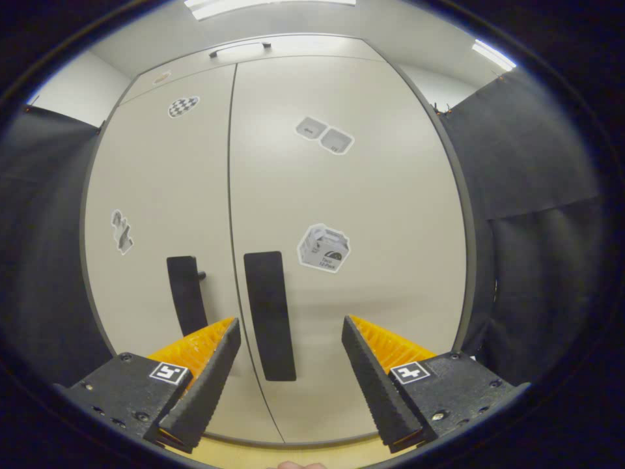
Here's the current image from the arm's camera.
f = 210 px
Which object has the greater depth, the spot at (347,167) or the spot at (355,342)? the spot at (347,167)
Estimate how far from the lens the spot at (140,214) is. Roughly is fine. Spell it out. one hundred seventy-seven millimetres
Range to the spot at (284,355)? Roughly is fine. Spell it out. one hundred sixty-one millimetres
